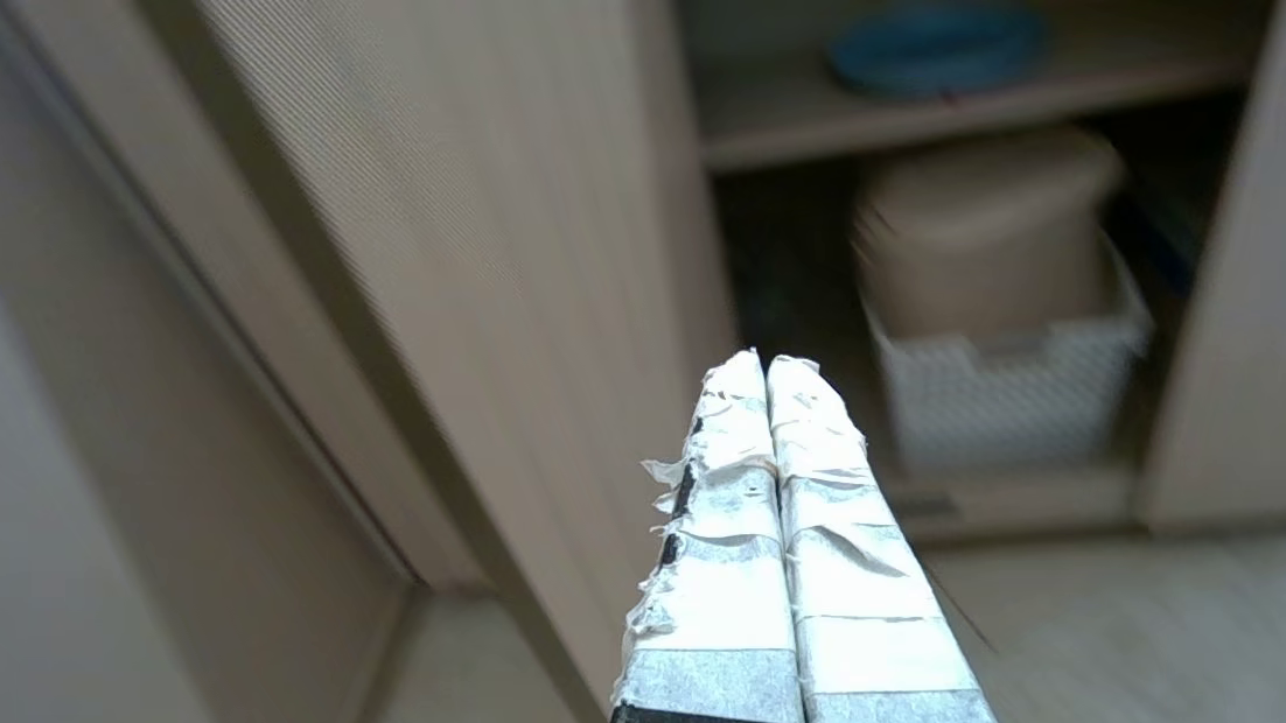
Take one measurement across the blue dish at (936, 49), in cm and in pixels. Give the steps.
Actual size ≈ 19.4 cm
Edges: (829, 56), (1043, 43)
Apparent size = sqrt((1043 - 829)^2 + (56 - 43)^2) = 214 px
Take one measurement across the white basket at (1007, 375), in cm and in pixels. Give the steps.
Actual size ≈ 26.7 cm
Edges: (889, 405), (1149, 341)
Apparent size = sqrt((1149 - 889)^2 + (405 - 341)^2) = 268 px
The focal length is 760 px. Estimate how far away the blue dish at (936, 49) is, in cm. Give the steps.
Distance from the camera = focal length * actual size / apparent size = 760 * 19.4 / 214 = 68.9 cm
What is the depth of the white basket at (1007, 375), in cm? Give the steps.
Distance from the camera = focal length * actual size / apparent size = 760 * 26.7 / 268 = 75.7 cm
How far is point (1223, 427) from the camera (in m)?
0.72
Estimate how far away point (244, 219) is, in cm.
59.5
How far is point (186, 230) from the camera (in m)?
0.60
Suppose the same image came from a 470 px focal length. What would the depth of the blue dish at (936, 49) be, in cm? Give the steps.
Distance from the camera = focal length * actual size / apparent size = 470 * 19.4 / 214 = 42.6 cm
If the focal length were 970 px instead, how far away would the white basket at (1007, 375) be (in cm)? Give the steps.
Distance from the camera = focal length * actual size / apparent size = 970 * 26.7 / 268 = 96.6 cm
